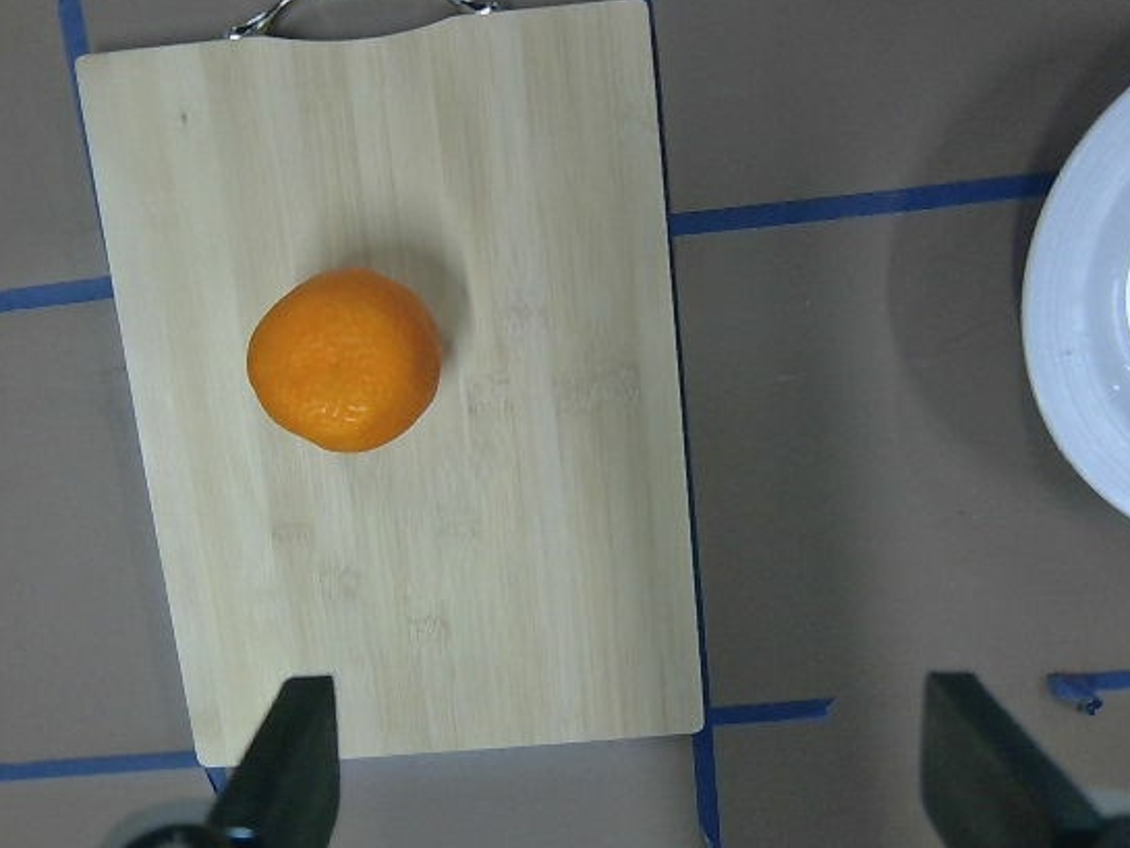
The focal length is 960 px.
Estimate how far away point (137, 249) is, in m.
0.42
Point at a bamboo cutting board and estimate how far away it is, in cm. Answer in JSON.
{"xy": [484, 573], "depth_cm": 44.5}
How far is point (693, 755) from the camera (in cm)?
47.2
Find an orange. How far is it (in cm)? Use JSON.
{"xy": [345, 349], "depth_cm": 35.6}
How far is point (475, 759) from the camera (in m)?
0.47
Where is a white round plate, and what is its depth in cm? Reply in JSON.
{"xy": [1114, 272], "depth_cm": 40.9}
